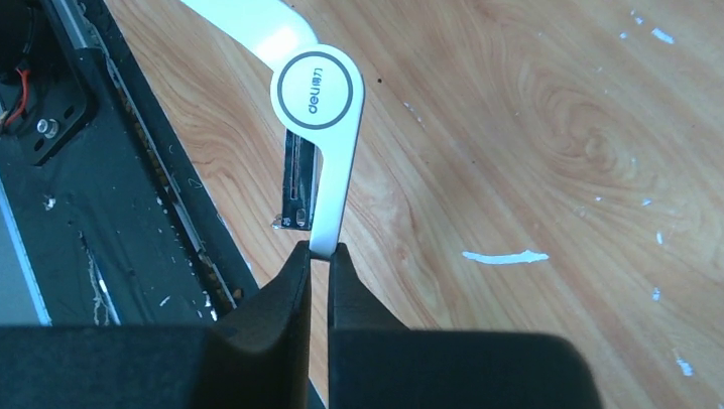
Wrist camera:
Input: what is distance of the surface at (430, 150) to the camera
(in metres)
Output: Approx. 0.202 m.
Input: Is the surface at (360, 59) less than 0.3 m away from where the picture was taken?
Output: Yes.
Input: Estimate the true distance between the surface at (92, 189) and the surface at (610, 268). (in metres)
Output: Approx. 0.296 m.
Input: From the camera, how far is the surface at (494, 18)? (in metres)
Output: Approx. 0.197 m.
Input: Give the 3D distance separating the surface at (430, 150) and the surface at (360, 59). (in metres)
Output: Approx. 0.060 m.
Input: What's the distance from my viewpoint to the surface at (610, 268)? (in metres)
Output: Approx. 0.173 m.
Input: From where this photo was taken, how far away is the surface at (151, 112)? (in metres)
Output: Approx. 0.271 m.
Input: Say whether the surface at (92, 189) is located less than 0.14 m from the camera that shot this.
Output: No.
